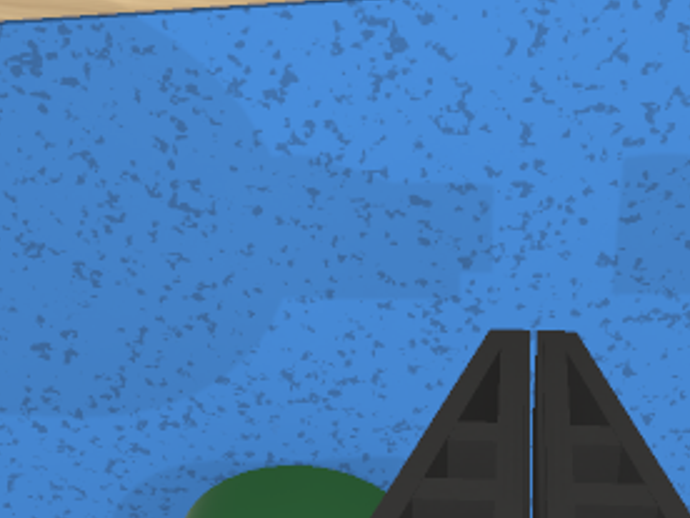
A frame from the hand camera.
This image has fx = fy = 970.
viewer distance to the spot at pixel column 136, row 364 - 157 mm
distance camera to the spot at pixel column 623, row 319 - 142 mm
distance from camera to the spot at pixel column 291, row 78 - 126 mm
farther from viewpoint the spot at pixel column 318, row 486 vs the spot at pixel column 588, row 459 - the spot at pixel column 318, row 486
